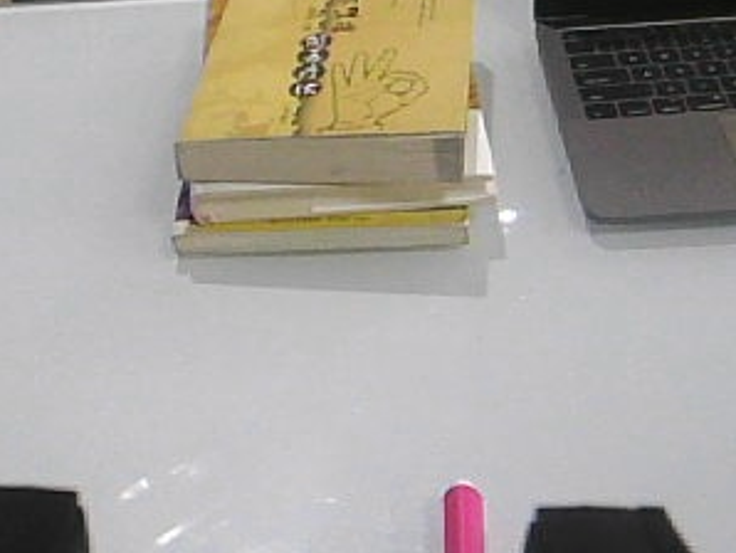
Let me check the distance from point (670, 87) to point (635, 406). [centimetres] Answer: Close to 25.2cm.
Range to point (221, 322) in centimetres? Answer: Its depth is about 59.0cm.
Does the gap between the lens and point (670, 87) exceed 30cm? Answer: Yes
